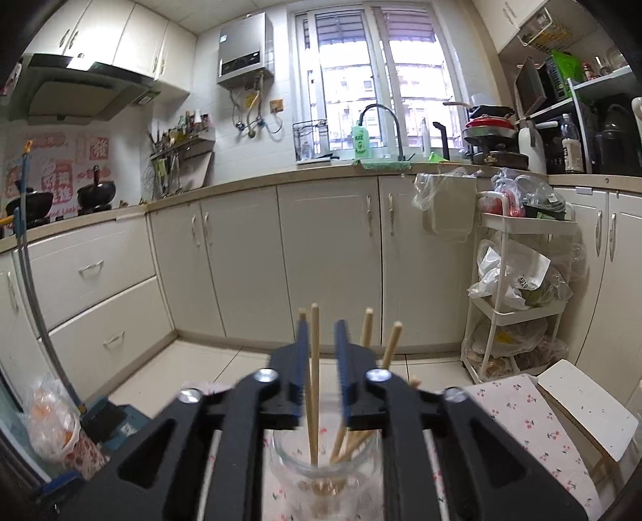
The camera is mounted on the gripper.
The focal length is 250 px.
Pixel (220, 350) or the white trolley @ (525, 313), farther from camera? Reply in plain English.
Answer: It's pixel (220, 350).
how far between pixel (368, 259) and pixel (427, 306)
Reply in plain English.
Answer: Somewhere around 29.2 cm.
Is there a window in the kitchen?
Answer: Yes, there is a window above the counter.
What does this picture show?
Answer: It shows a kitchen with pale cupboards, a counter and a window, with a dark gripper in front of a clear container holding wooden sticks.
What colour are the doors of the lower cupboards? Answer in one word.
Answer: White
